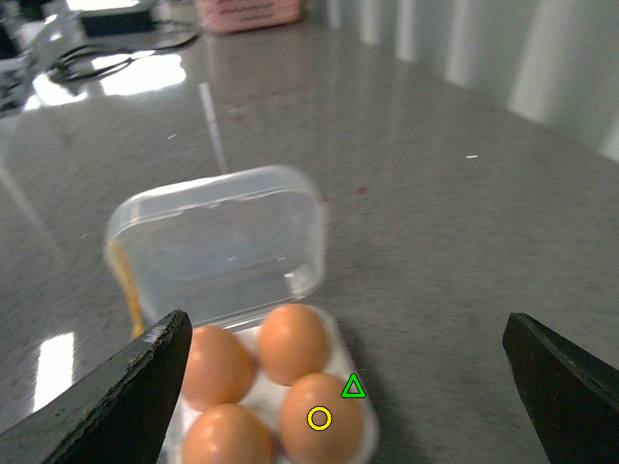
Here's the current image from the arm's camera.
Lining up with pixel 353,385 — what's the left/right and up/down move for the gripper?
1.4 cm right and 9.3 cm down.
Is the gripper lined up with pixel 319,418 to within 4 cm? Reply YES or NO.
NO
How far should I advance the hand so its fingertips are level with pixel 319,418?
About 3.0 cm, forward only.
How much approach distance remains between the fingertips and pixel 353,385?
Approx. 5.6 cm.
